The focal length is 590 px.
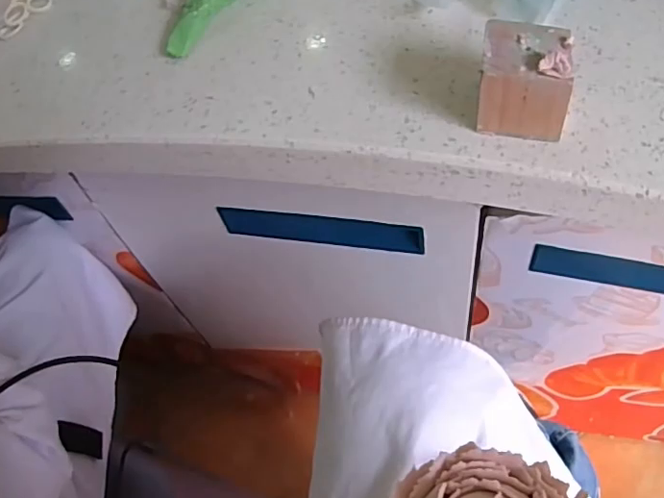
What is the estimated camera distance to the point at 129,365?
3.528 ft

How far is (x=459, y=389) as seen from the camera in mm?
400

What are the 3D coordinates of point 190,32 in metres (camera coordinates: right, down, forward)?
(-0.111, -0.165, 0.421)

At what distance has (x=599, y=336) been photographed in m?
0.652

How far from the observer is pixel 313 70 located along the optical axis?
391 millimetres

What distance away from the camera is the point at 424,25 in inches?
15.83

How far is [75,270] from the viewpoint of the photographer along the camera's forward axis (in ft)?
2.196

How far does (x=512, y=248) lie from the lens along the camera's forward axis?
0.556m

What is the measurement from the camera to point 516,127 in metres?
0.327

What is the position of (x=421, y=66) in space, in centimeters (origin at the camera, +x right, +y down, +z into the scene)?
(5.5, -12.2, 37.9)

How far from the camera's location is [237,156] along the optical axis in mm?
375
